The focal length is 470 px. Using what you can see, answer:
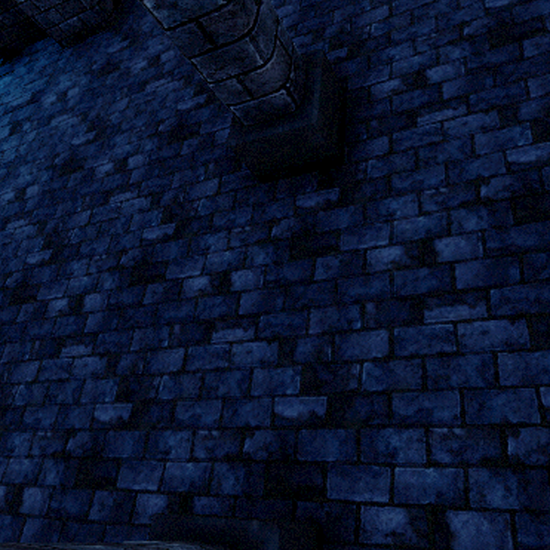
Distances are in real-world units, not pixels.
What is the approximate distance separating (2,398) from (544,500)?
4102 millimetres

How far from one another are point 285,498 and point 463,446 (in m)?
1.02

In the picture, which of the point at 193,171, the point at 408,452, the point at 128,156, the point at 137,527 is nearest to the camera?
the point at 408,452

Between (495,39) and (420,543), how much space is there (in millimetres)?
3319

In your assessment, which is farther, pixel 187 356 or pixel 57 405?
pixel 57 405

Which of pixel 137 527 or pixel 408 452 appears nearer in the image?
pixel 408 452

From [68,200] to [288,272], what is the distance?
2.94m

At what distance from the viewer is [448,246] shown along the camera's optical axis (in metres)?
2.77

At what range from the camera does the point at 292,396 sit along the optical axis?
9.46 feet

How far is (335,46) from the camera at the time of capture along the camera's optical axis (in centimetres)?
413

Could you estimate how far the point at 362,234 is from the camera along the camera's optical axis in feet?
10.3

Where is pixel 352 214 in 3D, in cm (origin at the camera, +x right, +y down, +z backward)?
(55, -42, -325)

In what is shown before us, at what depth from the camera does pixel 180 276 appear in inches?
151

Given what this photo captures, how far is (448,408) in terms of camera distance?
239cm

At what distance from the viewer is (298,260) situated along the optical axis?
331cm

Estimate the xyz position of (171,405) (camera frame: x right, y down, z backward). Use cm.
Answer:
(-68, 88, -333)

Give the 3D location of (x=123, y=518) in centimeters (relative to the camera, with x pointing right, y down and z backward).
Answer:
(-92, 152, -313)

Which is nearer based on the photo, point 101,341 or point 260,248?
point 260,248

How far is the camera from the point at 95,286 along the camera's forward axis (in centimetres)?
430

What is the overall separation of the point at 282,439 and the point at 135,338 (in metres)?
1.54

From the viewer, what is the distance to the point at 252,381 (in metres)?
3.08

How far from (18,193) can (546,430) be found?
18.8ft

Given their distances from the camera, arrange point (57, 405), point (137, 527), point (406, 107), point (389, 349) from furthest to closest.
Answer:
point (57, 405), point (406, 107), point (137, 527), point (389, 349)
